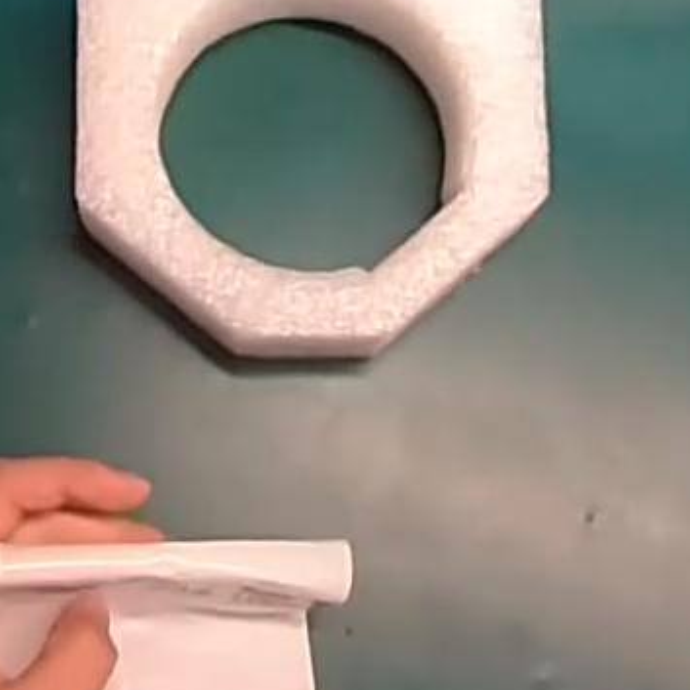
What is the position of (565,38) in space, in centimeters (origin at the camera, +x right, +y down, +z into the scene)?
(7.5, -10.5, 44.4)

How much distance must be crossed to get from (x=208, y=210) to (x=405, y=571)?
0.464 feet

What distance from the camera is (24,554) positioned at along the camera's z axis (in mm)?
320

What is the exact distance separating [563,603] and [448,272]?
0.375 ft

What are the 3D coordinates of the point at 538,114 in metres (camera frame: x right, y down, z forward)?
(0.060, -0.071, 0.398)

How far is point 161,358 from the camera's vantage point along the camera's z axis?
0.401 metres

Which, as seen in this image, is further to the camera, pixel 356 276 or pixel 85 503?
pixel 356 276

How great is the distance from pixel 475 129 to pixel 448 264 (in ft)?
0.148

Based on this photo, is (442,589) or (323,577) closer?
(323,577)

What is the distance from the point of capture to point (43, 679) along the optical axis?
1.059 ft

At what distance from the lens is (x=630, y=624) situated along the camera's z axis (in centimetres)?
40.2

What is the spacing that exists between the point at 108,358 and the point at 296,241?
0.082 metres

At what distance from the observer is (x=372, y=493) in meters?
0.402

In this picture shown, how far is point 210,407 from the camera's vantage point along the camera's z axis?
1.310 feet

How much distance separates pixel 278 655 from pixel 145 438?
0.270ft

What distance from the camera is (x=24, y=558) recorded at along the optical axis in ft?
1.048

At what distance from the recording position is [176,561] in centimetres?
33.9

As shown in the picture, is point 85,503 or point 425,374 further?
point 425,374

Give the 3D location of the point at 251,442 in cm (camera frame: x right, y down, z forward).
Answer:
(-3.1, 3.2, 39.9)

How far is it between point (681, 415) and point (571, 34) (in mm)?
137

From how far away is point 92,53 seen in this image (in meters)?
0.385
